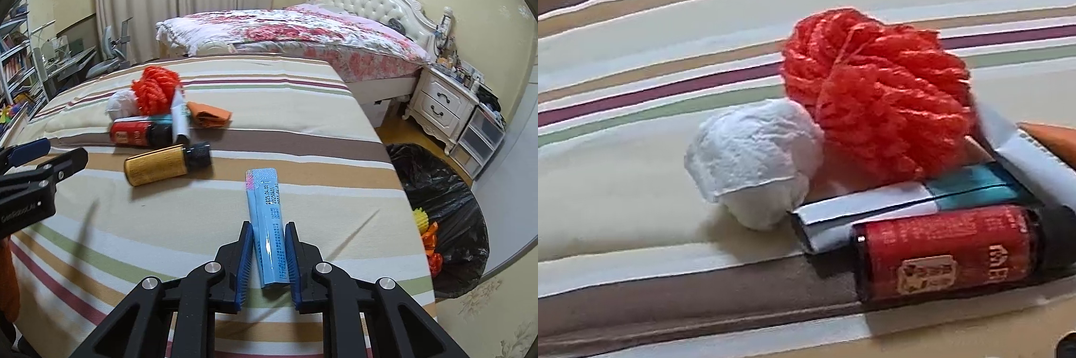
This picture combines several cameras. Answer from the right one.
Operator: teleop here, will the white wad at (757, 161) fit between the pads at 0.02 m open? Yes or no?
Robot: no
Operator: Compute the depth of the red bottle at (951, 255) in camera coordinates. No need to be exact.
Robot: 0.16 m
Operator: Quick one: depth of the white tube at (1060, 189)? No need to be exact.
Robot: 0.18 m
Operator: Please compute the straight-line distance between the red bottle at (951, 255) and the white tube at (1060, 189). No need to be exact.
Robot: 0.05 m
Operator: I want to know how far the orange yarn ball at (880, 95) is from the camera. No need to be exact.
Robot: 0.19 m
